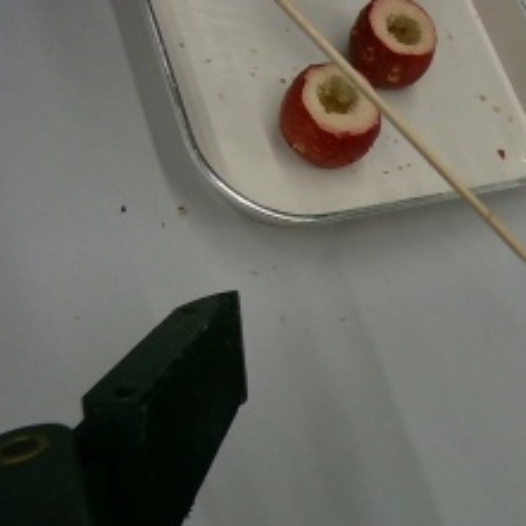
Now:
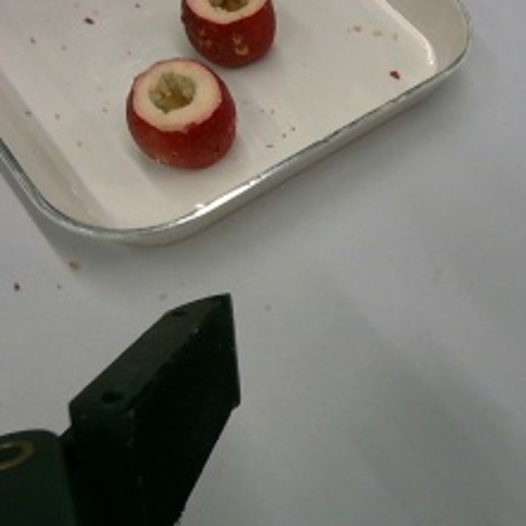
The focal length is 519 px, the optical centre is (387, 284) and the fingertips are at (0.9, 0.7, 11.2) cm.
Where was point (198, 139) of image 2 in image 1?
[344, 147]
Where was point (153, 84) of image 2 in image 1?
[322, 80]
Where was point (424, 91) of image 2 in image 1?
out of view
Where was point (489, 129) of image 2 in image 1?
out of view
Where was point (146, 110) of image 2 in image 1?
[312, 102]
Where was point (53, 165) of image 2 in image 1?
[192, 105]
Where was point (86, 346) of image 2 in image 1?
[173, 292]
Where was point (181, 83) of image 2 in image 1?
[343, 89]
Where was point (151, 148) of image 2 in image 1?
[295, 135]
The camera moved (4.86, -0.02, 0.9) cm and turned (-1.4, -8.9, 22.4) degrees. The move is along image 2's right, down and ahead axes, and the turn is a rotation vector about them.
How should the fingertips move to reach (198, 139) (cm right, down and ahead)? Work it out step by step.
In image 1: (344, 147)
Lens distortion: small
With the camera's turn undone = (344, 147) rotated by (1.4, 8.9, -22.4) degrees = (371, 146)
Shift in x = 371 - 198 = 173 px
Pixels from centre = 371 - 387 = -16 px
Depth = (focal length * move right - pixels from centre * move ahead) / shift = (519 * 4.86 - (-16) * 0.9) / 173 = (2522.34 - (-14.4)) / 173 = 2536.74 / 173 = 14.7 cm
Right of the camera = (x - centre x) * depth / focal length = (198 - 387) * 14.7 / 519 = -5.4 cm
Down from the camera = (y - centre y) * depth / focal length = (139 - 284) * 14.7 / 519 = -4.1 cm
Offset = (right, down, depth) - fingertips = (-5.4, -4.1, 14.7) - (0.9, 0.7, 11.2) = (-6.3, -4.8, 3.5) cm
Between the fingers? no
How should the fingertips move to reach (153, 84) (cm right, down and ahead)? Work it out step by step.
In image 1: (322, 80)
Lens distortion: small
With the camera's turn undone = (322, 80) rotated by (1.4, 8.9, -22.4) degrees = (326, 94)
Shift in x = 326 - 153 = 173 px
Pixels from centre = 326 - 387 = -61 px
Depth = (focal length * move right - pixels from centre * move ahead) / shift = (519 * 4.86 - (-61) * 0.9) / 173 = (2522.34 - (-54.9)) / 173 = 2577.24 / 173 = 14.9 cm
Right of the camera = (x - centre x) * depth / focal length = (153 - 387) * 14.9 / 519 = -6.7 cm
Down from the camera = (y - centre y) * depth / focal length = (84 - 284) * 14.9 / 519 = -5.7 cm
Offset = (right, down, depth) - fingertips = (-6.7, -5.7, 14.9) - (0.9, 0.7, 11.2) = (-7.6, -6.4, 3.7) cm
Between the fingers? no
